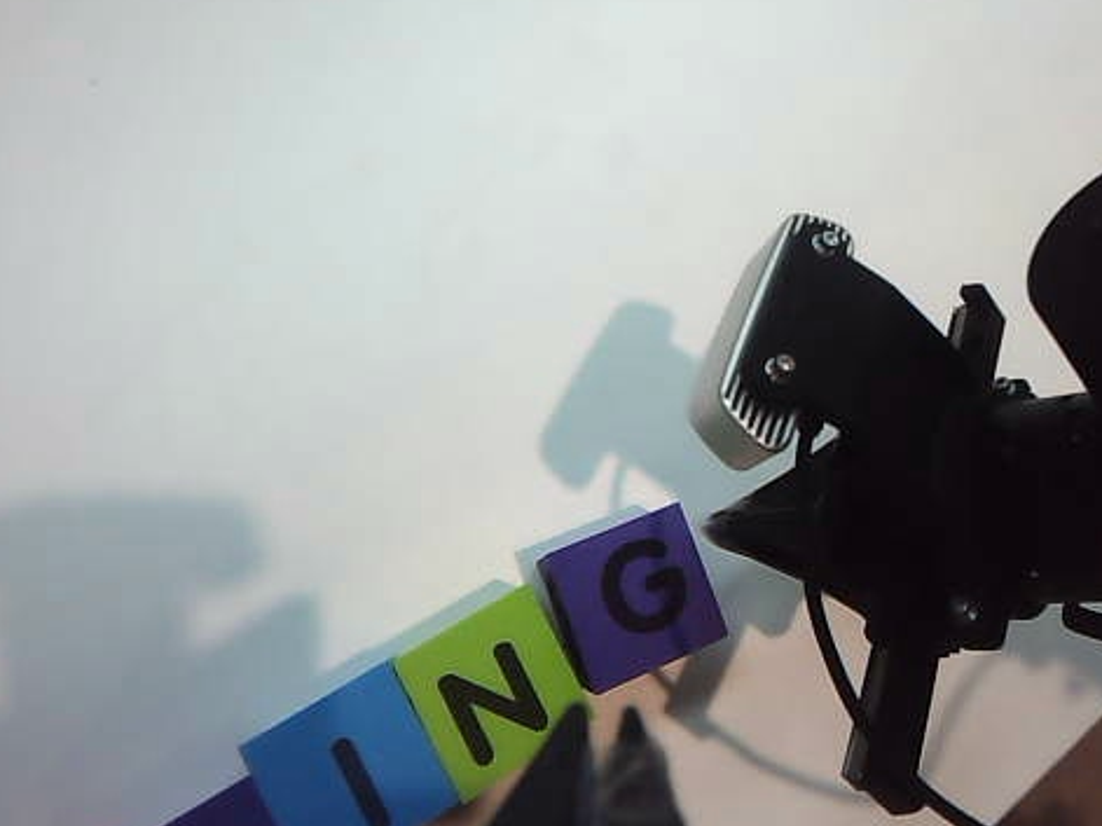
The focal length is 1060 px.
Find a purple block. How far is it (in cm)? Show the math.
Location: (632, 595)
Opposite edges: (559, 628), (702, 571)
Span in the image = sqrt((702 - 559)^2 + (628 - 571)^2) = 154 px
True span: about 5.3 cm
Distance from the camera = focal length * true span / span in the image = 1060 * 5.3 / 154 = 36.5 cm
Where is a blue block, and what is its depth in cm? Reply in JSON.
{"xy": [347, 775], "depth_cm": 33.6}
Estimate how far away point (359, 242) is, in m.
0.432
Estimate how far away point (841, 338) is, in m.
0.282
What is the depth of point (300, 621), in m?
0.391
